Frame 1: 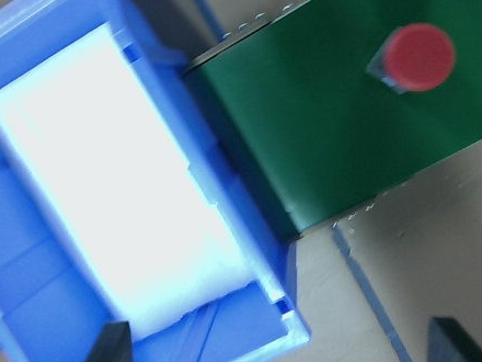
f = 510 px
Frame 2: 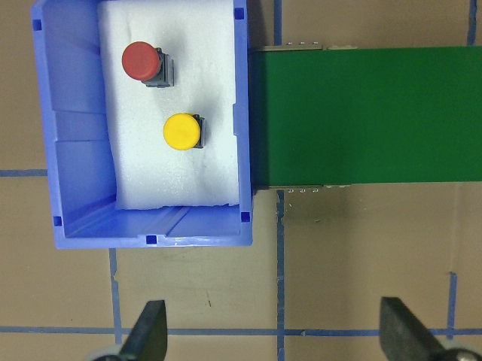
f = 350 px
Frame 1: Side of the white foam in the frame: left.
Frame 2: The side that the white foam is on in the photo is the left.
